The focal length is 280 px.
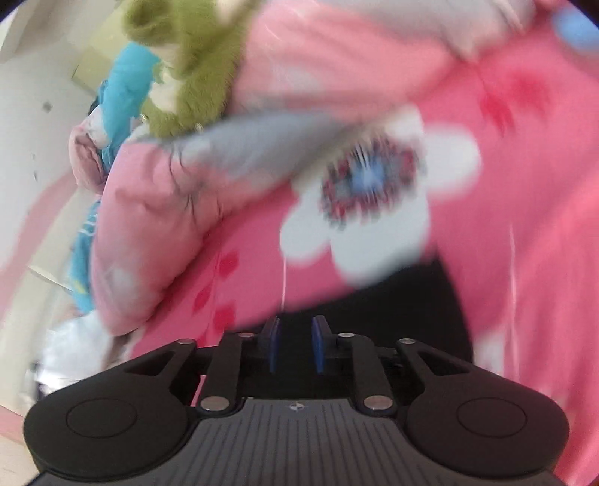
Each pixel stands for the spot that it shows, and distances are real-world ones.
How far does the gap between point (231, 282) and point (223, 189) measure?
13.7 cm

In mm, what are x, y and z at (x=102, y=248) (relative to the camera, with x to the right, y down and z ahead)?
(-316, -15, 379)

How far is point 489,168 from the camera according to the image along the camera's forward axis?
0.624 feet

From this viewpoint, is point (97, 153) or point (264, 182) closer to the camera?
point (264, 182)

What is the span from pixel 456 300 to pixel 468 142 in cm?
16.5

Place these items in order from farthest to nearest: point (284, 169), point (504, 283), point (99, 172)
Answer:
point (99, 172)
point (284, 169)
point (504, 283)

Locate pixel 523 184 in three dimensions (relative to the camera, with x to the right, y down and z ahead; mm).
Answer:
(177, -57, 161)

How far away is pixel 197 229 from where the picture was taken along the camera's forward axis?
1.431ft

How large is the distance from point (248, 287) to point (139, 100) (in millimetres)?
412

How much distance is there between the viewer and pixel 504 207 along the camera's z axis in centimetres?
16.6

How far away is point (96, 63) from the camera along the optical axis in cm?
129.3

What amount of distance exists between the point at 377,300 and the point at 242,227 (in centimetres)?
26.3

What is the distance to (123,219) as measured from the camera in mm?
357

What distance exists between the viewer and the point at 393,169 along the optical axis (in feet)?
0.866

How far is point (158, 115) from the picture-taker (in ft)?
1.056

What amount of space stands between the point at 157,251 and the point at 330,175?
0.284 metres

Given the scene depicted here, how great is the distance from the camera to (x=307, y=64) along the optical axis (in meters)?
0.259

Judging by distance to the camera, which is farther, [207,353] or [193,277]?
[193,277]

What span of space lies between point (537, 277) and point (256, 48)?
1.123ft

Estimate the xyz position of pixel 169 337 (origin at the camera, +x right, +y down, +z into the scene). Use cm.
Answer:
(-19.2, 12.1, 38.3)

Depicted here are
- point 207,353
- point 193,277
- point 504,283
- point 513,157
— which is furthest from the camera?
point 193,277

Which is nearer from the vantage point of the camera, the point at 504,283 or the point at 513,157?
the point at 504,283

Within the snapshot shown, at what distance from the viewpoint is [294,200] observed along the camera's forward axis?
350 millimetres
